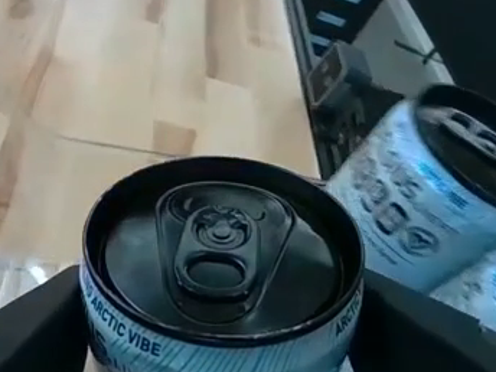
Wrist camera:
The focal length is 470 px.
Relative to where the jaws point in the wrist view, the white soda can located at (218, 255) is 1.6 cm up.
